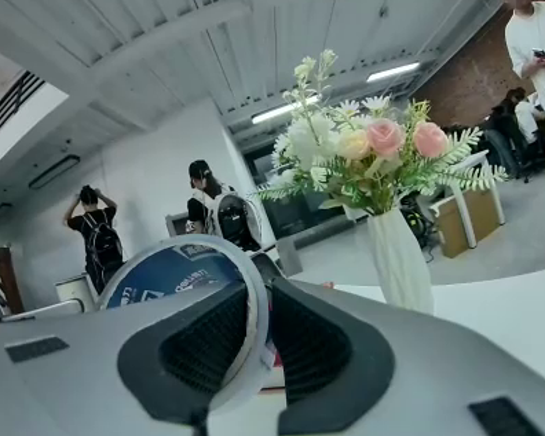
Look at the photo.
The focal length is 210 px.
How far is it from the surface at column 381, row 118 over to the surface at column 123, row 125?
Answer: 3.4 m
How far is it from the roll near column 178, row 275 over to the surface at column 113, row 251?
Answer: 2.4 m
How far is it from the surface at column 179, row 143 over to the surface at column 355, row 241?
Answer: 3.3 m
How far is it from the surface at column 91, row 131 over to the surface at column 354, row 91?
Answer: 4.9 m
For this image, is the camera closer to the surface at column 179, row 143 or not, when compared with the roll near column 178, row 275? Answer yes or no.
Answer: No
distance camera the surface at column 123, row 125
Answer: 2.4 m
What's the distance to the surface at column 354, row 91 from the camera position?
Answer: 3.8 m
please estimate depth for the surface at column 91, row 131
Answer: 2.1 m
